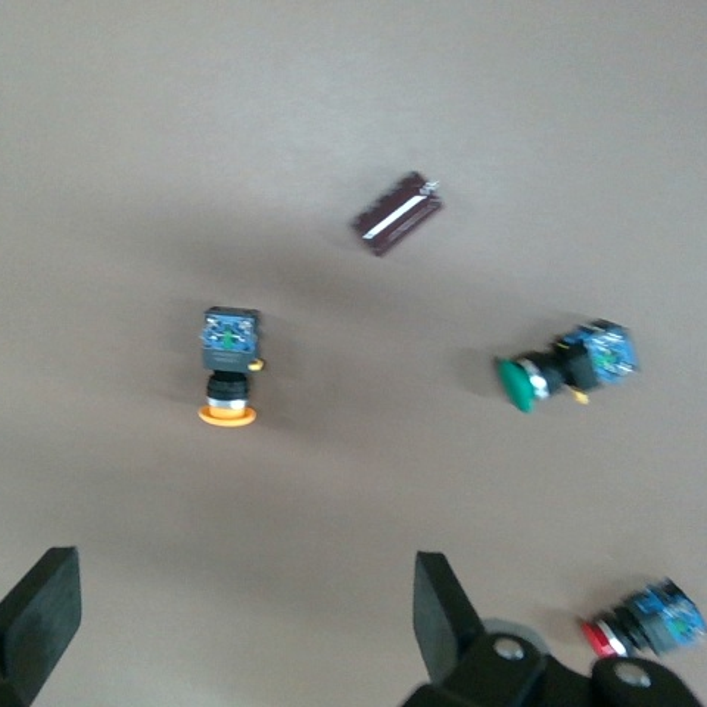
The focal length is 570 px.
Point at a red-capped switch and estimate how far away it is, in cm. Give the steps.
Location: (639, 626)
Edges: (599, 655), (693, 602)
Size in the image = √((693 - 599)² + (655 - 602)²) = 108 px
Real size ≈ 7.7 cm
Depth = focal length · real size / size in the image = 570 · 7.7 / 108 = 40.6 cm
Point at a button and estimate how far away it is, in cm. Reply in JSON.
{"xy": [229, 373], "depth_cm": 39.1}
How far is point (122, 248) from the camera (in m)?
0.39
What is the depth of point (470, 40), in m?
0.34
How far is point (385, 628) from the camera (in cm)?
46.5
